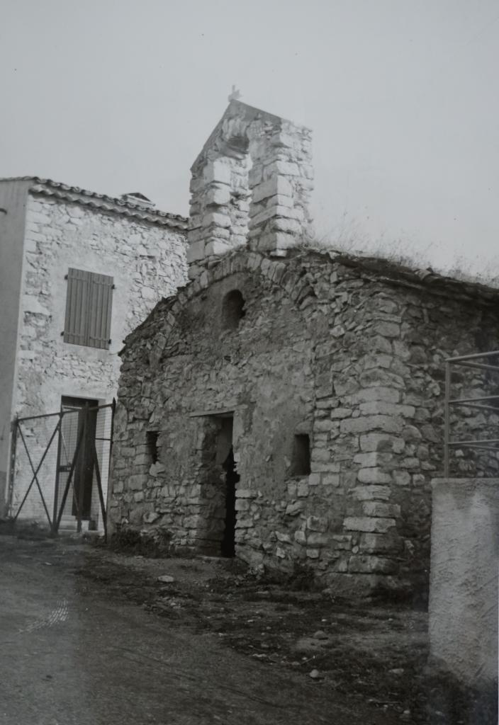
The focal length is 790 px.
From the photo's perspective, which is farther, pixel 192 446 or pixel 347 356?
pixel 192 446

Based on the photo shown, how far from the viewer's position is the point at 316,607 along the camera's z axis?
21.2ft

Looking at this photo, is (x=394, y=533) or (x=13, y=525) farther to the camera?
(x=13, y=525)

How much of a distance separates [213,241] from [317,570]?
4.38m

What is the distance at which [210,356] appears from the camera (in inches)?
367

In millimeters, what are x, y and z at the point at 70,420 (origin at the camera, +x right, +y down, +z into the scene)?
(-3003, 969, 13273)

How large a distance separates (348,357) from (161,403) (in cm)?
342

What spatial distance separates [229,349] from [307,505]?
7.44ft

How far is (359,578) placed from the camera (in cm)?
682

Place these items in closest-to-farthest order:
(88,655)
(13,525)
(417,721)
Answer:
1. (417,721)
2. (88,655)
3. (13,525)

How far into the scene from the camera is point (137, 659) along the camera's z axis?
4.65 meters

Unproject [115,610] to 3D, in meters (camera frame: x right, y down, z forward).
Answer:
(-1.05, 1.95, 6.20)

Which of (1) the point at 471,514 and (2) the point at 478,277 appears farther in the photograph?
(2) the point at 478,277

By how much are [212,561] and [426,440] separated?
2910 millimetres

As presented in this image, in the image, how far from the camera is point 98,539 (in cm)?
1091

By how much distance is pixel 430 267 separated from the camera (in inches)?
327

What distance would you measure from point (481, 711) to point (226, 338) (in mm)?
5690

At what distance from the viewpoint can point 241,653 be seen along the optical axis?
508 centimetres

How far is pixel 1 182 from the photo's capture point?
1072cm

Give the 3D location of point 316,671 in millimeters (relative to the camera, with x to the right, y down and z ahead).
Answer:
(393, 1813, 4637)

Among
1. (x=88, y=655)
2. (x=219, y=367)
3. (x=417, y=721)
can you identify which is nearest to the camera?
(x=417, y=721)

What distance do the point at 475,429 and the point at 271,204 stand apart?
338 centimetres

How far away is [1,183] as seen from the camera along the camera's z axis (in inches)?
428
